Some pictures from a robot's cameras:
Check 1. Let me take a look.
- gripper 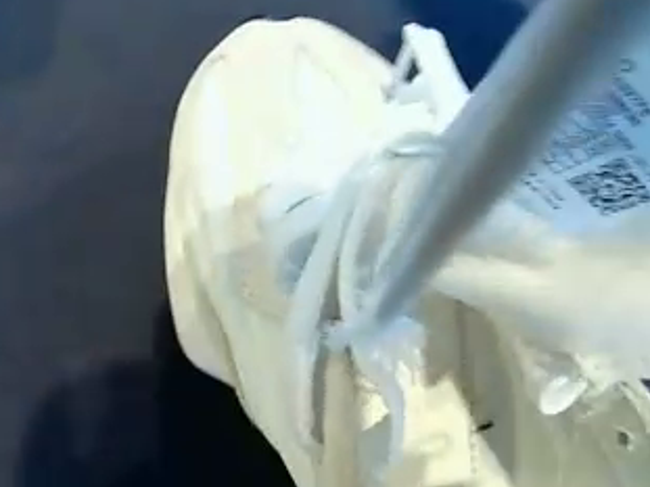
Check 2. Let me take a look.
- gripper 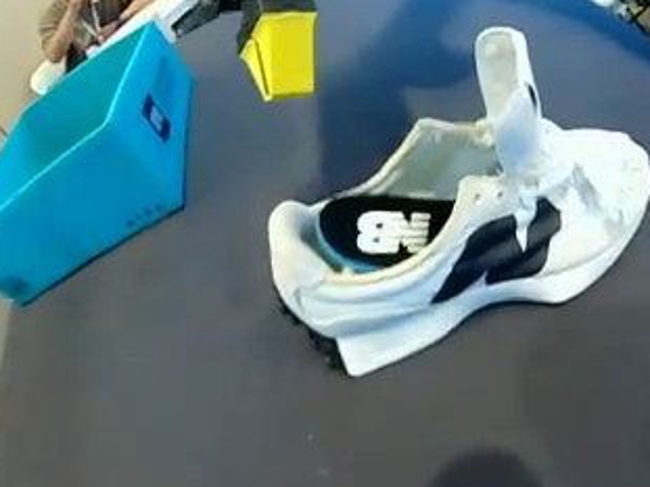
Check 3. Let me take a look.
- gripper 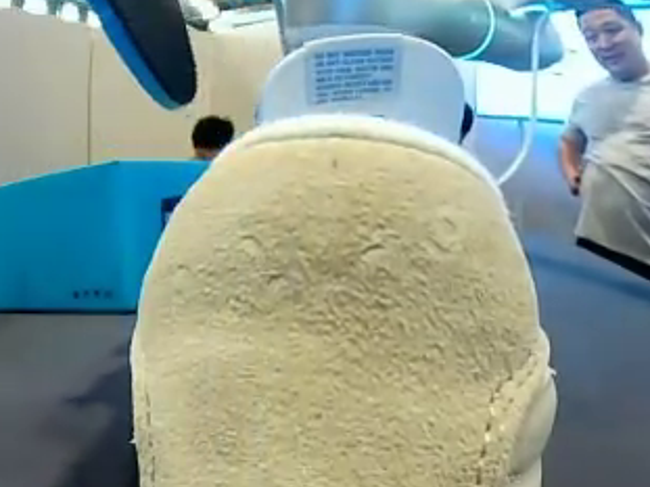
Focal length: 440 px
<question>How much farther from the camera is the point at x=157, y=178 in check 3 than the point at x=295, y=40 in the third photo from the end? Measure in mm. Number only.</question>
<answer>240</answer>
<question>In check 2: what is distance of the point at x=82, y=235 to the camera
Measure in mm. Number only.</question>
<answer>468</answer>
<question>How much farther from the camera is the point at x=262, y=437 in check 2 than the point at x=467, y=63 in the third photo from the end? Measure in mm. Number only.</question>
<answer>67</answer>
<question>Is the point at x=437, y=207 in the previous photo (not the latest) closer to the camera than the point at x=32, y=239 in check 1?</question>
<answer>no</answer>
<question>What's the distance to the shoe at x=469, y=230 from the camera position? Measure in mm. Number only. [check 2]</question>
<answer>225</answer>
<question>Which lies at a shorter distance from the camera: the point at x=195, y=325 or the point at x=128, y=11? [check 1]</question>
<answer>point at x=195, y=325</answer>
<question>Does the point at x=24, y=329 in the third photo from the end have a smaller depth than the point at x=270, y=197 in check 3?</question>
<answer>no</answer>
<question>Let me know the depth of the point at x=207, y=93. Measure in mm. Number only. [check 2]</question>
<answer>656</answer>
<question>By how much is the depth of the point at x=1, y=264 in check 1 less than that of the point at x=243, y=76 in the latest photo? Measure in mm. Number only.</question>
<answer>2434</answer>
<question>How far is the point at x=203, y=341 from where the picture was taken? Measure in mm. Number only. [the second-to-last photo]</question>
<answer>360</answer>
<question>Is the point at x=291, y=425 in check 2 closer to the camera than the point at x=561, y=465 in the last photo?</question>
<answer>no</answer>
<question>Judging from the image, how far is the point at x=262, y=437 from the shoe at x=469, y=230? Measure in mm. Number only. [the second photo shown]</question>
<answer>199</answer>
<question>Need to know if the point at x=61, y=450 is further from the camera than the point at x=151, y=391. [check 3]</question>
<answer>yes</answer>
